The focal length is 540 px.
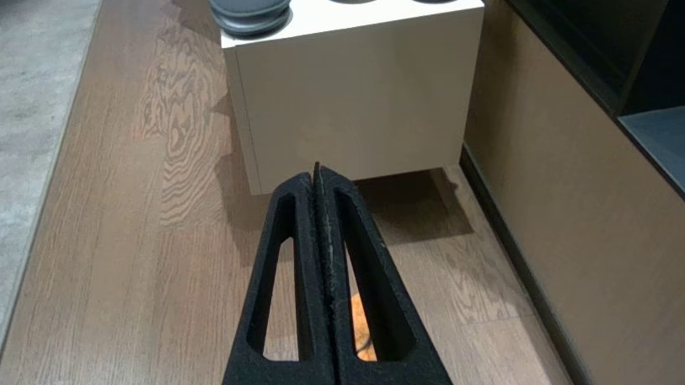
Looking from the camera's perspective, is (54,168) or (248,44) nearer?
(248,44)

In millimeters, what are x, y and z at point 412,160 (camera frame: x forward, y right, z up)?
(988, 117, 59)

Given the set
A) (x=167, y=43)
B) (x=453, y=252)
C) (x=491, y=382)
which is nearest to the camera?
(x=491, y=382)

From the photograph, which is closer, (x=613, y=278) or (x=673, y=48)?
(x=673, y=48)

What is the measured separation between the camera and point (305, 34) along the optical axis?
0.781 m

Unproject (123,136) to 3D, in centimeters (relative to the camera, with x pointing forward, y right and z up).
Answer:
(126.3, -53.7, 13.9)

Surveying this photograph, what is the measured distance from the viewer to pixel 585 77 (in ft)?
2.292

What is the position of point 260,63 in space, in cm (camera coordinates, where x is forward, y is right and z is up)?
(78.8, -12.3, 19.0)

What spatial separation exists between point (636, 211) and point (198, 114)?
985 mm

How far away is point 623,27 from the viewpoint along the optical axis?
2.149 ft

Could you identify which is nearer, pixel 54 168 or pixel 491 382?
pixel 491 382

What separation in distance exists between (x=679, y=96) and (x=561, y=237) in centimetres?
24.4

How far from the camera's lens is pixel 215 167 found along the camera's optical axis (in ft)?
3.874

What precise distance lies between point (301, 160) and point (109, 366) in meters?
0.468

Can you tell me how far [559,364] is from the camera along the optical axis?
33.79 inches

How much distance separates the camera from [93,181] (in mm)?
1149

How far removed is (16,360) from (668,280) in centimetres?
93.3

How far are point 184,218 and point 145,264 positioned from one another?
0.131 metres

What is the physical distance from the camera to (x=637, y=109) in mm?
648

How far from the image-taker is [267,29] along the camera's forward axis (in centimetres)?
77.4

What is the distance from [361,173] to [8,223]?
2.450 feet

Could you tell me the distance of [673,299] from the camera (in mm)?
598

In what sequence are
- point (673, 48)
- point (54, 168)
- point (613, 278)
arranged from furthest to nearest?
point (54, 168) > point (613, 278) > point (673, 48)
